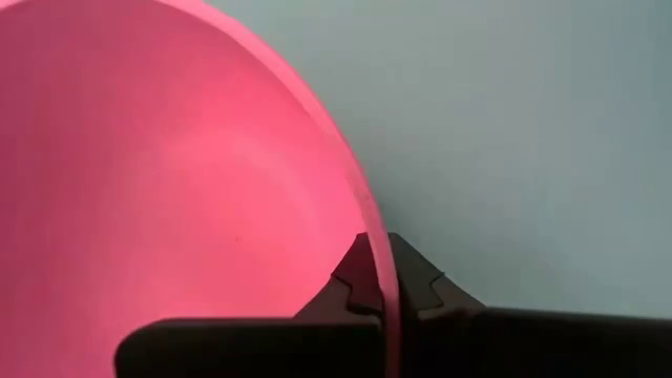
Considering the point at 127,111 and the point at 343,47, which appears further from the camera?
the point at 343,47

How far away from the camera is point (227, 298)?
0.134 m

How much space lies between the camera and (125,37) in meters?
0.114

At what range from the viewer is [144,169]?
0.137m

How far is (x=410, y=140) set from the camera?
6.11 inches

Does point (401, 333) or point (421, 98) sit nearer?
point (401, 333)

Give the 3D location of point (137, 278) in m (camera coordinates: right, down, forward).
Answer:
(-0.084, 0.036, 0.139)

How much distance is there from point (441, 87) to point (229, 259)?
0.388ft

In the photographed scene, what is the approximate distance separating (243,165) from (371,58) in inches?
3.40

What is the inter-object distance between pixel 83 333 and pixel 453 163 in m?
0.169

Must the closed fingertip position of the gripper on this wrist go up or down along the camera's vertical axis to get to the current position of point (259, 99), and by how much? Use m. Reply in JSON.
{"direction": "up", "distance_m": 0.050}

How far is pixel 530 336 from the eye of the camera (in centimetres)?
3.3

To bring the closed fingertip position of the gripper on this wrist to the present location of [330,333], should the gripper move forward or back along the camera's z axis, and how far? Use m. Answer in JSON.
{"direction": "back", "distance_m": 0.074}

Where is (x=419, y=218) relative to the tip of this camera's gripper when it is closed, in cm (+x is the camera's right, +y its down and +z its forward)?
(2.4, -0.7, 3.9)

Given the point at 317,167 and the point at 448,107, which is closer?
the point at 317,167

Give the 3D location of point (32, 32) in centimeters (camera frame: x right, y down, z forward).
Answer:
(-10.2, -5.3, 11.1)

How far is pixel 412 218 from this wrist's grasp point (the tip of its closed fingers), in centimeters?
4.6

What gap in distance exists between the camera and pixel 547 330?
0.034 m

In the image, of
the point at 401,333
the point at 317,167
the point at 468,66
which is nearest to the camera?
the point at 401,333

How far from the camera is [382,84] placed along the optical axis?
16.4cm

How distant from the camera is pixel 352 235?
4.30 inches

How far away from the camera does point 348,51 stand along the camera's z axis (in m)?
0.174

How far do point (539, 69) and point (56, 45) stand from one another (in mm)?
182

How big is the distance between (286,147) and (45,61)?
89 millimetres

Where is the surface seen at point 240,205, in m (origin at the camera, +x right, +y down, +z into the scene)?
(-0.039, 0.005, 0.132)

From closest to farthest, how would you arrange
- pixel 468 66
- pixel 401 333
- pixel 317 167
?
pixel 401 333 < pixel 317 167 < pixel 468 66

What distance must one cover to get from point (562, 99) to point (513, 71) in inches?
0.87
